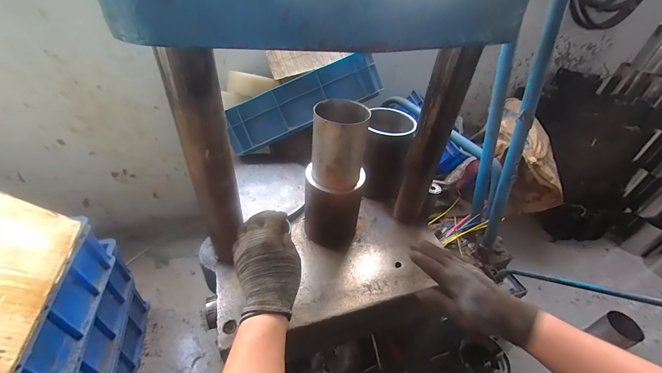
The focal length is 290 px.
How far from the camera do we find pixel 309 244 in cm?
59.0

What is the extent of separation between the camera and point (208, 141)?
0.398 metres

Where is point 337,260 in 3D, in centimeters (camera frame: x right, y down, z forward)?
(1.3, 14.7, 56.8)

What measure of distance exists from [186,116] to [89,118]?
73.6 cm

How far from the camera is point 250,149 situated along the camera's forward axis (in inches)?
29.44

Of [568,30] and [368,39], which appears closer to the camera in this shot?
[368,39]

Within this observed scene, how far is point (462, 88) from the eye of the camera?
0.472m

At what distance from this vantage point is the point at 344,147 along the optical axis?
456mm

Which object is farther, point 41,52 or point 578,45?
point 578,45

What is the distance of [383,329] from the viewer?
0.837 metres

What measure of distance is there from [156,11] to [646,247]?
1.758m

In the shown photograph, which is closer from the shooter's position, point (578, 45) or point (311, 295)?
point (311, 295)

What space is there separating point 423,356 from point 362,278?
1.585ft

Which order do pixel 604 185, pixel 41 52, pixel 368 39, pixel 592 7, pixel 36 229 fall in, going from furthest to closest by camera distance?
pixel 604 185, pixel 592 7, pixel 41 52, pixel 36 229, pixel 368 39

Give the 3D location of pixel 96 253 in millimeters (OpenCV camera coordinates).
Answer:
(-527, 150, 641)

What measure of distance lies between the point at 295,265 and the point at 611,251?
143.6cm

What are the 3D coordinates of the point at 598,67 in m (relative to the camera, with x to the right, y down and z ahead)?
(1.163, -0.516, 1.238)

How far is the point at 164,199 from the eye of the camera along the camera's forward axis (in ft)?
3.554

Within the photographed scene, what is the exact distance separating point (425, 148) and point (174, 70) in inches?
16.68

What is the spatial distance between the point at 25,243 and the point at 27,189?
0.674 metres

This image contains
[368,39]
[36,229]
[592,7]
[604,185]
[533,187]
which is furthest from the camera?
[604,185]

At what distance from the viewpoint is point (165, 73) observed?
0.333 meters

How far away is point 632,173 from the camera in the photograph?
3.926 feet
